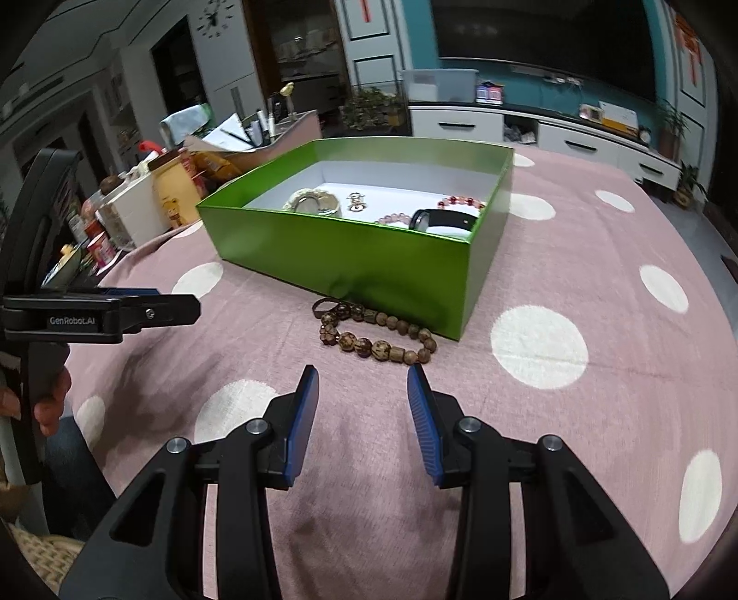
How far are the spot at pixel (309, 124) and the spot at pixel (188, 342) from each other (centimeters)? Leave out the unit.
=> 51.4
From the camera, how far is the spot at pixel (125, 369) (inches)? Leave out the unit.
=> 7.7
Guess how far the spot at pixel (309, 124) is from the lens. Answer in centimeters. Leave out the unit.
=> 51.7
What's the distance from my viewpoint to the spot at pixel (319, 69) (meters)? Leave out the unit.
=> 3.023
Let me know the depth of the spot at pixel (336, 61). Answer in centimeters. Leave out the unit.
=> 286.1
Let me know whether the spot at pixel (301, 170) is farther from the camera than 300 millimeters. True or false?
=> True.
